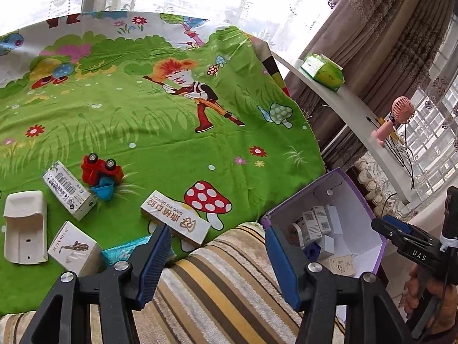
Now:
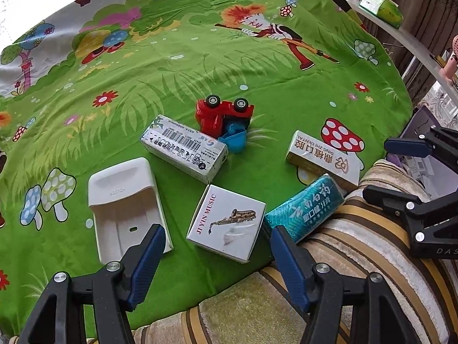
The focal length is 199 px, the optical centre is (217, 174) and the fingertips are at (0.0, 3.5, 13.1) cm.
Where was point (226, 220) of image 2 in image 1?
[70, 246]
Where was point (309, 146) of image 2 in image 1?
[160, 204]
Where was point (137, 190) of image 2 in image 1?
[31, 214]
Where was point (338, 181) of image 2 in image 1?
[183, 238]
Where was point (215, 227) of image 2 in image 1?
[63, 249]
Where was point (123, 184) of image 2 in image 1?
[25, 207]
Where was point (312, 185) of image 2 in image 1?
[147, 237]
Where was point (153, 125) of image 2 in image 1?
[52, 168]
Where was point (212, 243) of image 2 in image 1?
[60, 259]
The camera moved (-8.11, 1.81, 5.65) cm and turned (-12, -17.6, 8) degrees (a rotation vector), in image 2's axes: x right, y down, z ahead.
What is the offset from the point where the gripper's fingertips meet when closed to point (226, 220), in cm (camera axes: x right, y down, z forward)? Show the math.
Same point in image 1: (70, 246)
Lens distortion: too large to triangulate
Depth ≈ 12.1 cm
Right of the camera = (x − centre x) × depth ÷ focal length = (226 − 217) × 12.1 ÷ 199 = 0.5 cm
Down from the camera = (y − centre y) × depth ÷ focal length = (220 − 174) × 12.1 ÷ 199 = 2.8 cm
From the fingertips = (right, down, depth) − fingertips = (0.5, 2.8, 12.1) − (0.0, 3.5, 13.1) = (0.5, -0.7, -1.0) cm
Between the fingers? yes
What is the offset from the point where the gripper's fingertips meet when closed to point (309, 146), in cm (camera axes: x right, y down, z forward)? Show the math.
Same point in image 1: (160, 204)
Lens distortion: too large to triangulate
Depth ≈ 17.4 cm
Right of the camera ≈ 8.8 cm
Down from the camera ≈ -2.8 cm
From the fingertips = (right, down, depth) − fingertips = (8.8, -2.8, 17.4) − (0.0, 3.5, 13.1) = (8.8, -6.3, 4.3) cm
Between the fingers? no
